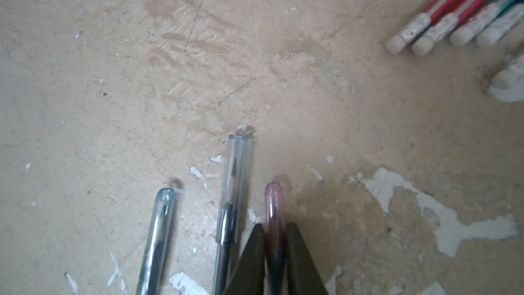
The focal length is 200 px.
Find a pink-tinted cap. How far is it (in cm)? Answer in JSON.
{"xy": [273, 199], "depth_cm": 9.7}
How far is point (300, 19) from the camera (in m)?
0.106
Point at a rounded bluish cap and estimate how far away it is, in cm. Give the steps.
Position in the image: (162, 215)
Endpoints: (146, 243), (167, 247)
Apparent size = sqrt((167 - 146)**2 + (247 - 243)**2) = 21 px
Physical size ~ 1.0 cm
Depth = focal length * physical size / apparent size = 200 * 1.0 / 21 = 9.5 cm
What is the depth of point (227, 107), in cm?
10.7
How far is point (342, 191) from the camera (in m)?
0.097
